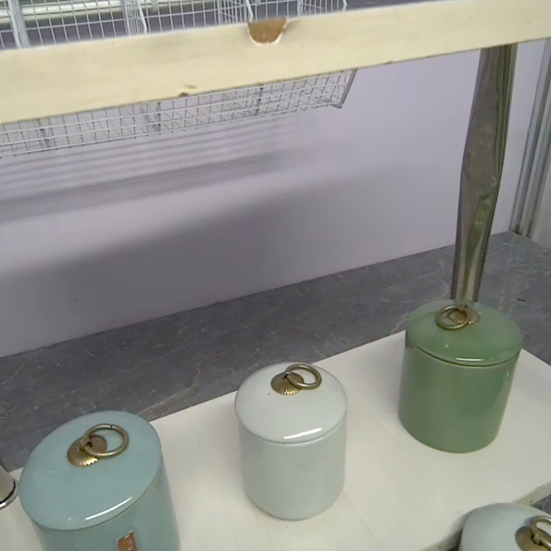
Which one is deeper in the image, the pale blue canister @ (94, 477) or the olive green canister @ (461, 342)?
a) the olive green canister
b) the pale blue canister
a
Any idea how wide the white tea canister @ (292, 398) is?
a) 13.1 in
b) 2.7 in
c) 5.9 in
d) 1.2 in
b
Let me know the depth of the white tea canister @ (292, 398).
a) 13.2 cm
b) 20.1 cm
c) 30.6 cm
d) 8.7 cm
c
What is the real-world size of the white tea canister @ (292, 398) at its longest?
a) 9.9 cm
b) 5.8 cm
a
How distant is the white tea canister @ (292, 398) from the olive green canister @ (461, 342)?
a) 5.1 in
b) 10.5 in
a
